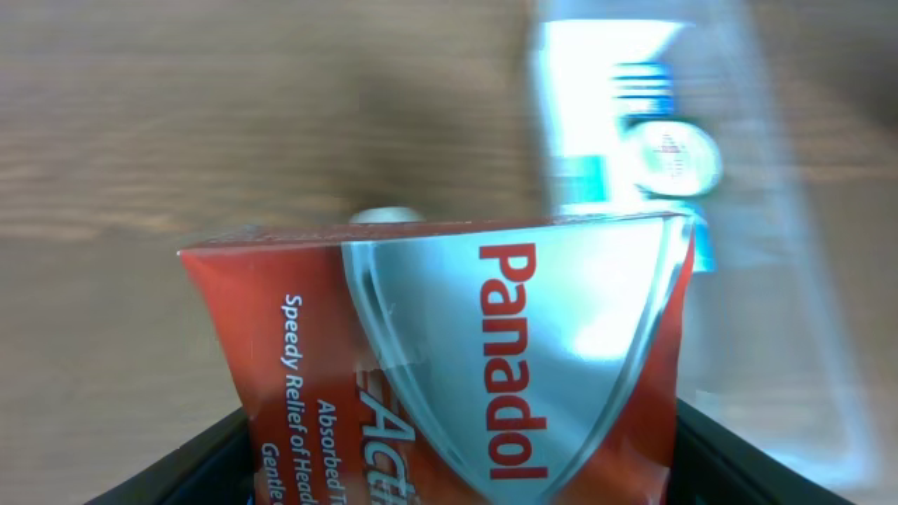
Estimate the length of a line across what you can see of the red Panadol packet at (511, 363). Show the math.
True size: about 6.8 cm
Endpoints: (232, 375), (677, 357)
Size in pixels = sqrt((677 - 232)^2 + (375 - 357)^2) = 445 px
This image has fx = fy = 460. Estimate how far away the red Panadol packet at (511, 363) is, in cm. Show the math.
Depth = focal length * true size / size in pixels = 460 * 6.8 / 445 = 7.0 cm
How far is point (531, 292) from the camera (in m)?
0.065
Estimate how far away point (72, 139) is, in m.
0.321
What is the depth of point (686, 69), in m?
0.403
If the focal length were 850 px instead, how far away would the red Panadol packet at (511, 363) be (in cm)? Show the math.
Depth = focal length * true size / size in pixels = 850 * 6.8 / 445 = 13.0 cm
